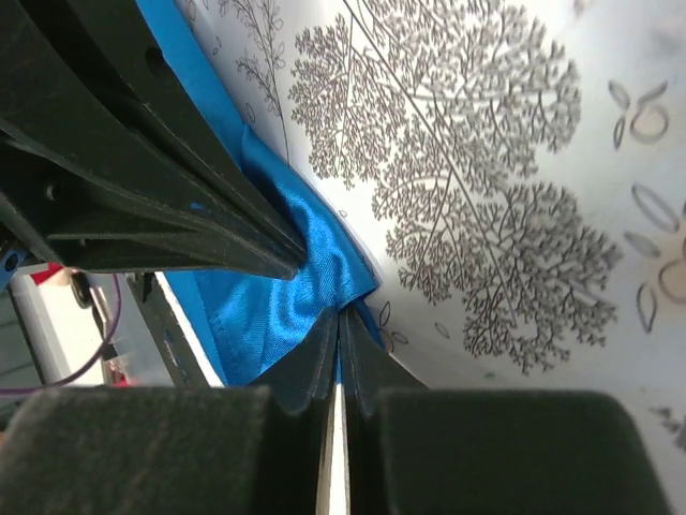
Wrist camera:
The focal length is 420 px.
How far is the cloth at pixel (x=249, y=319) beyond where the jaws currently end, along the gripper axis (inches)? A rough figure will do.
1
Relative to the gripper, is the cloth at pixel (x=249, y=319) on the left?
Yep
